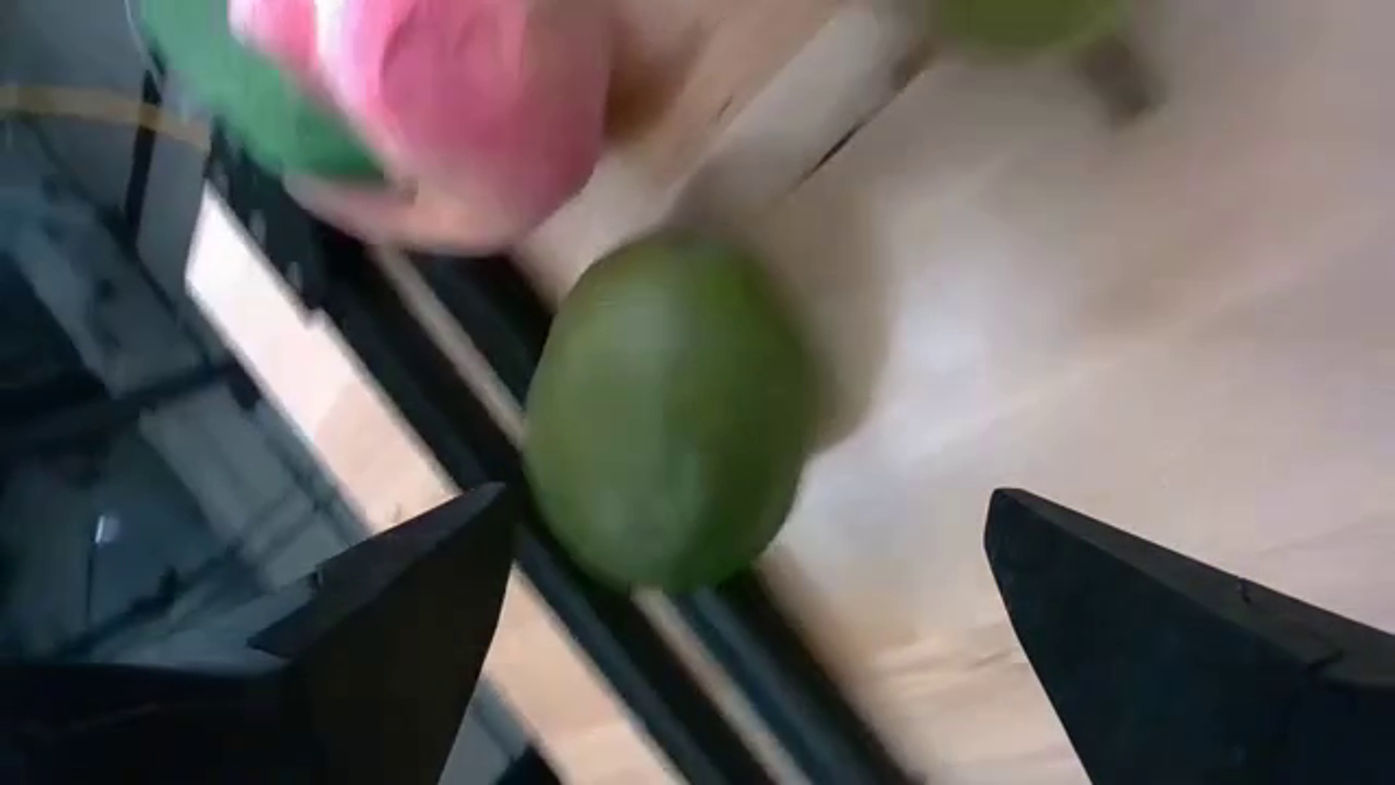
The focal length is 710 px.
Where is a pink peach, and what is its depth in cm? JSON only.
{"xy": [447, 99], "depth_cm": 12.0}
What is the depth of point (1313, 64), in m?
0.107
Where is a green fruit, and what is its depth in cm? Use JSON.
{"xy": [663, 415], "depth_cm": 14.9}
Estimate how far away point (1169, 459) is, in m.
0.141
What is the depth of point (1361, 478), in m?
0.126
